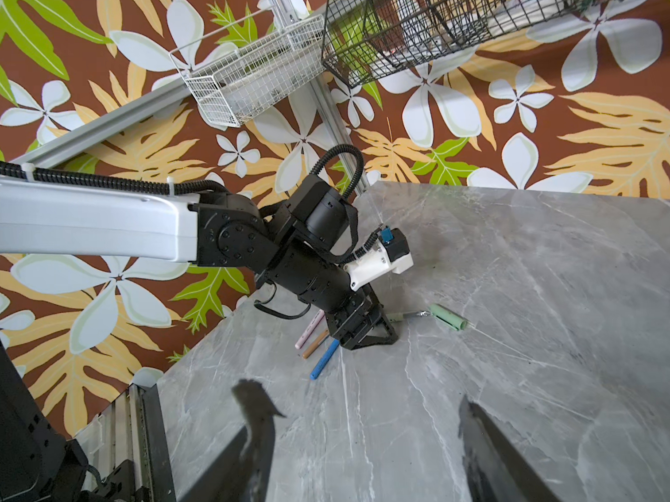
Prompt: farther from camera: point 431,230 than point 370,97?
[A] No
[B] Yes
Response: A

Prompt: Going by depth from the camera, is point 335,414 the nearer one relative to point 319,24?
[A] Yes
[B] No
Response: A

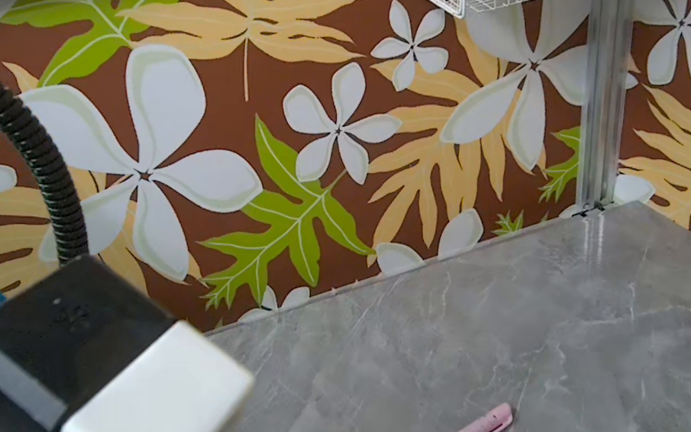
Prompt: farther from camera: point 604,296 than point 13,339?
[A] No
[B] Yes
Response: B

